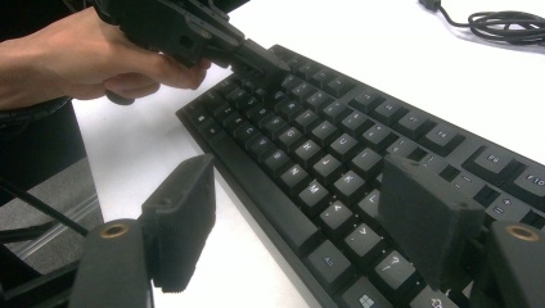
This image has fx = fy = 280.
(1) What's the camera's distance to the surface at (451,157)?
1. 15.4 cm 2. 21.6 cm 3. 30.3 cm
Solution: 1.
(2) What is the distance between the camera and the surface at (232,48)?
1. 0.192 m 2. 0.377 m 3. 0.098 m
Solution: 1.
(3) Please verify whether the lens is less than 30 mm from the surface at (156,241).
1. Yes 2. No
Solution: 2.
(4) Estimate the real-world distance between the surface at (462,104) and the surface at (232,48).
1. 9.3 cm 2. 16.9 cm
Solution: 2.
